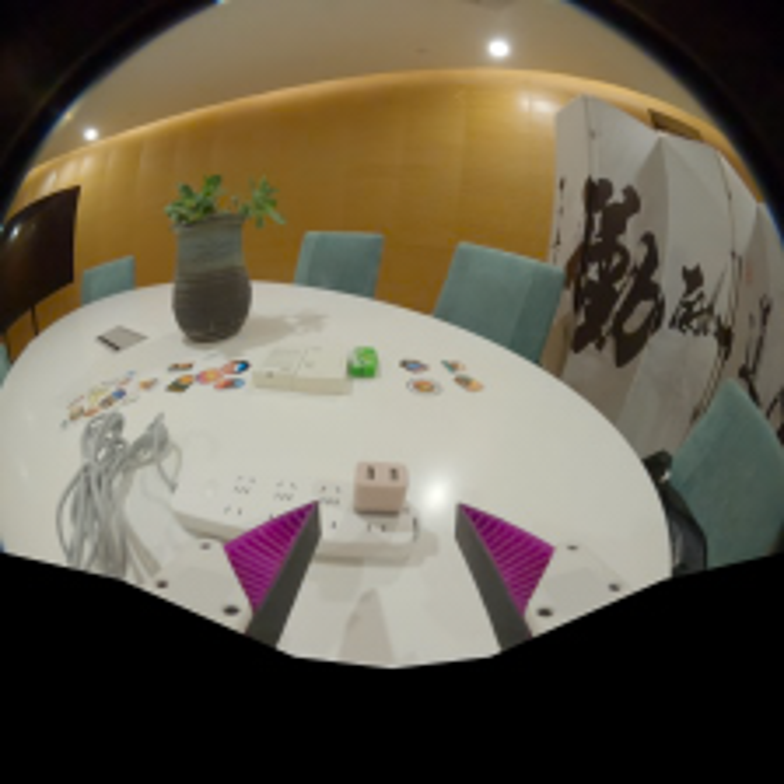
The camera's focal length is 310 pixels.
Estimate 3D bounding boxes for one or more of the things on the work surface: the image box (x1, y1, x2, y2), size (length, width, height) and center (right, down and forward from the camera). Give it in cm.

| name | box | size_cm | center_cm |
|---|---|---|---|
| white power strip | [172, 469, 416, 560] | [22.3, 6.9, 3.2] | [-9.5, 11.1, 24.4] |

